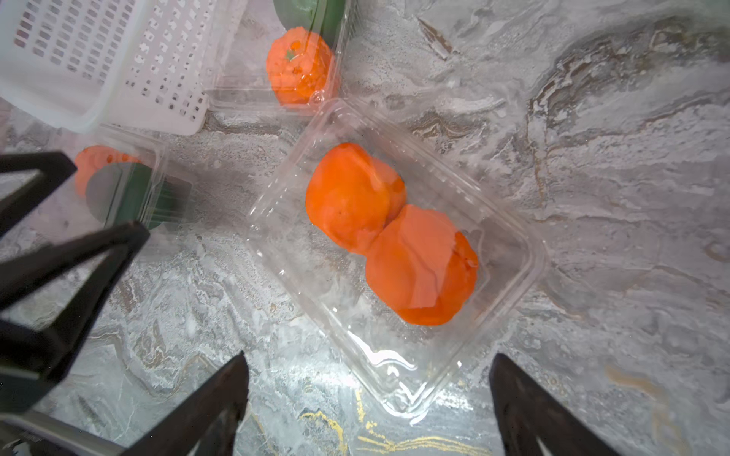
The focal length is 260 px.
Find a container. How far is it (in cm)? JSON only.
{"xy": [401, 358], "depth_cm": 21.0}
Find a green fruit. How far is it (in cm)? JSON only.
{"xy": [315, 15], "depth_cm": 21.7}
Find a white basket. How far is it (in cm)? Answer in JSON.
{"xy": [100, 60], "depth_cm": 35.6}
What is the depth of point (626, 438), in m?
0.161
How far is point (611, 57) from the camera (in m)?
0.187
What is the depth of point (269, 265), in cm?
26.2
